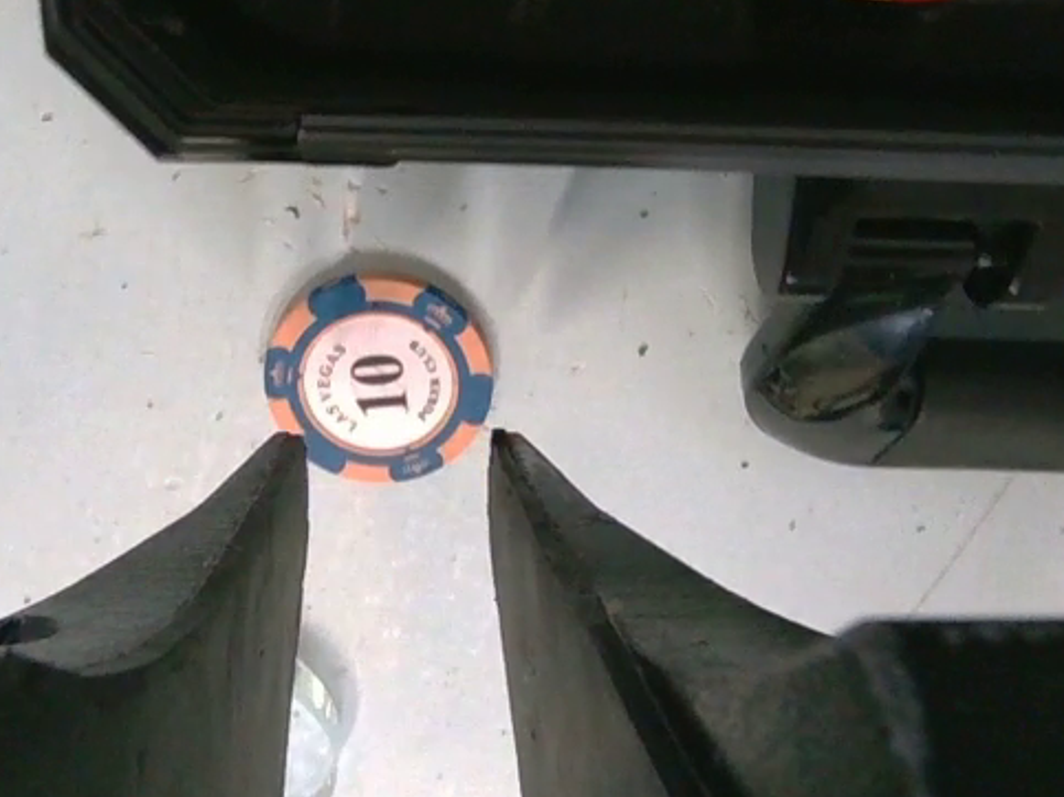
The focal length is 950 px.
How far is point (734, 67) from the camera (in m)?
0.103
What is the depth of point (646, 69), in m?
0.104
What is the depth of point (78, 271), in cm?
16.3
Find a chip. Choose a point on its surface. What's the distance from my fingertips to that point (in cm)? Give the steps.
Where the fingertips would meet: pixel (396, 455), depth ≈ 14.9 cm
Chip: pixel (375, 364), depth ≈ 16.7 cm
Ahead = object depth - fingertip depth = 16.7 - 14.9 = 1.8 cm
Right of the fingertips ≈ -0.4 cm
Down from the fingertips ≈ -1.4 cm
Straight-line distance = √(ahead² + right² + down²) = √(1.8² + (-0.4)² + (-1.4)²) = 2.3 cm
